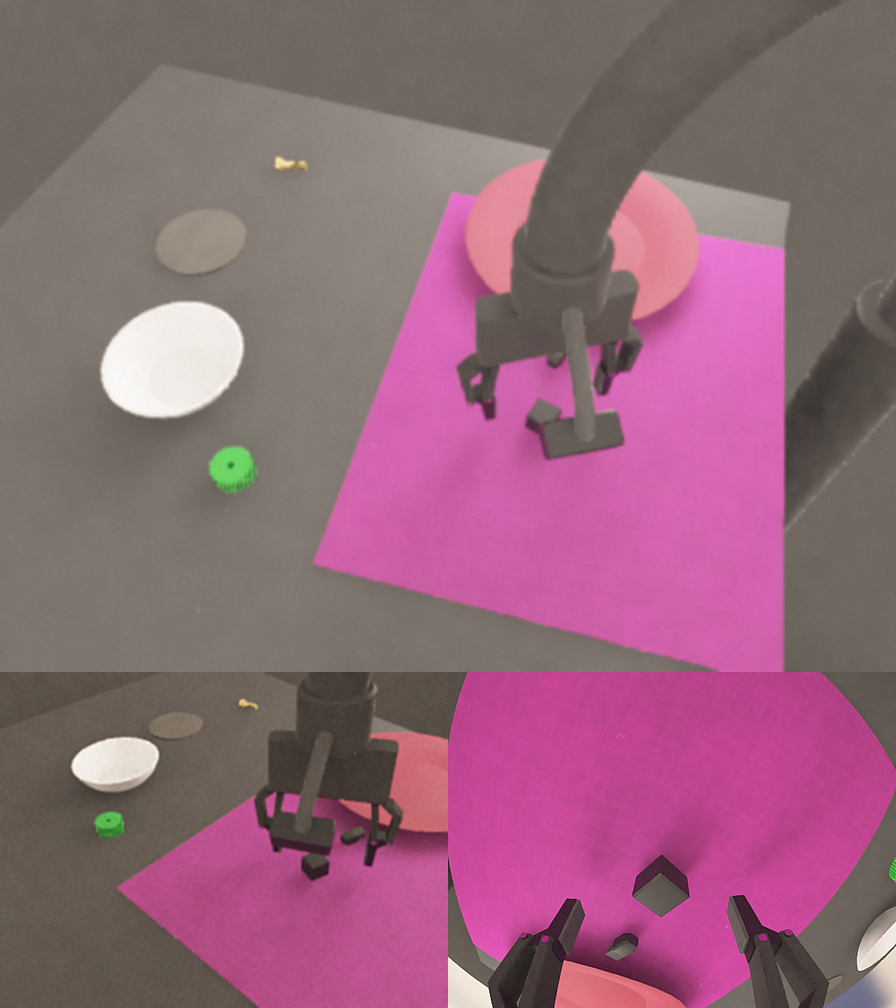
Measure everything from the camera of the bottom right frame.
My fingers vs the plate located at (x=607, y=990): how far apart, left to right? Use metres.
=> About 0.067 metres left, I think.
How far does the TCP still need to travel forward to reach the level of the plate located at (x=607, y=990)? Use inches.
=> About 0.5 inches, forward only.
